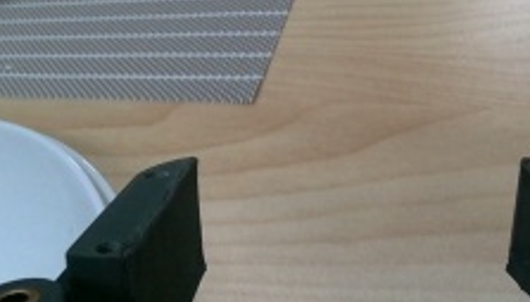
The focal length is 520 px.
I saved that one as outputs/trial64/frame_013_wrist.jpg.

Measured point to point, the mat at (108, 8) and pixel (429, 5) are 154 mm apart.
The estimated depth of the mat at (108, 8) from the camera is 261 mm.
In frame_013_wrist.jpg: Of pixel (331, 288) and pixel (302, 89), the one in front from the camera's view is pixel (331, 288).
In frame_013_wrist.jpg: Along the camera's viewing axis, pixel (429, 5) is 197 mm out.
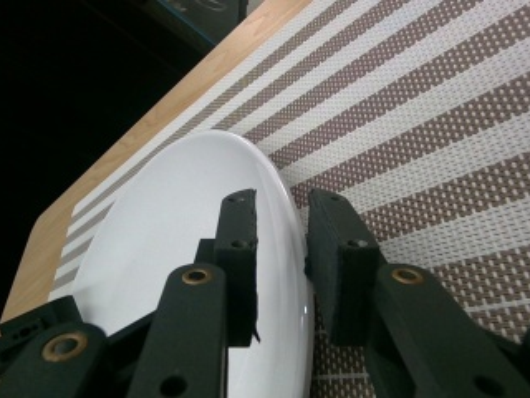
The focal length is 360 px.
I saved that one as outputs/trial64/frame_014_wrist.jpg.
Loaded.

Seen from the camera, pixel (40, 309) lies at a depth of 206 mm.
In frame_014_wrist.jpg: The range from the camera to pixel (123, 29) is 1088 mm.
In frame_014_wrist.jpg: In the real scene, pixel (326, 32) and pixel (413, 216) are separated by 105 mm, point to point.
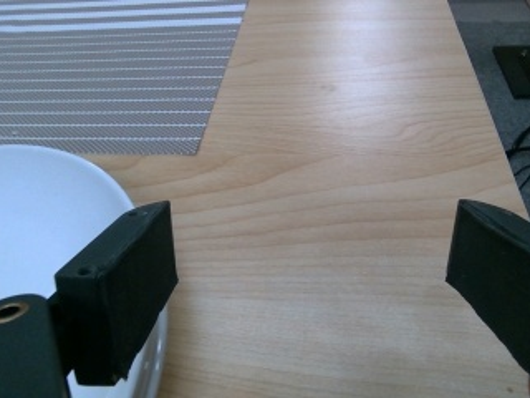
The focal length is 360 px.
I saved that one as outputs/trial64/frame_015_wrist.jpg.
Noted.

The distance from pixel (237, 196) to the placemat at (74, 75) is 185 mm.
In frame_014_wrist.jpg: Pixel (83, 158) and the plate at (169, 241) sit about 1238 mm from each other.
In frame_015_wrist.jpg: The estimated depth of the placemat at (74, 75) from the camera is 281 mm.
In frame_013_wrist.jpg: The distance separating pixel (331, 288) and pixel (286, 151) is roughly 52 mm.
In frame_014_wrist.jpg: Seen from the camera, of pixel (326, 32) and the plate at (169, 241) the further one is the plate at (169, 241).
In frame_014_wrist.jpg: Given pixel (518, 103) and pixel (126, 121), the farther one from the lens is pixel (126, 121).
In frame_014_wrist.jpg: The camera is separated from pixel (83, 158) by 1269 mm.
